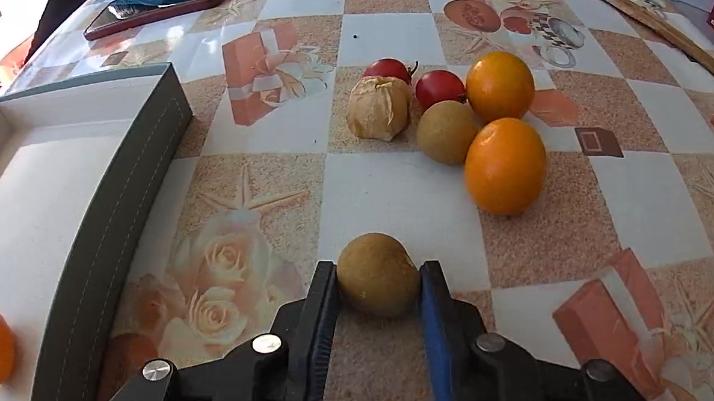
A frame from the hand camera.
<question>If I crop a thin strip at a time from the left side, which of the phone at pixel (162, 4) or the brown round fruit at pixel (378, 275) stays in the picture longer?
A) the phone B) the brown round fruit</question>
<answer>B)</answer>
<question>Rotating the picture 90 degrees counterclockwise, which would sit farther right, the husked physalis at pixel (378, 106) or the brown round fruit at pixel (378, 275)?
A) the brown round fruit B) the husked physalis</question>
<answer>A)</answer>
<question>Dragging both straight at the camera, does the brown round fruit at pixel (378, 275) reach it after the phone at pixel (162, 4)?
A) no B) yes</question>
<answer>A)</answer>
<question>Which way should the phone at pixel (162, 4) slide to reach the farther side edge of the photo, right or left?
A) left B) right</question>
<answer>B)</answer>
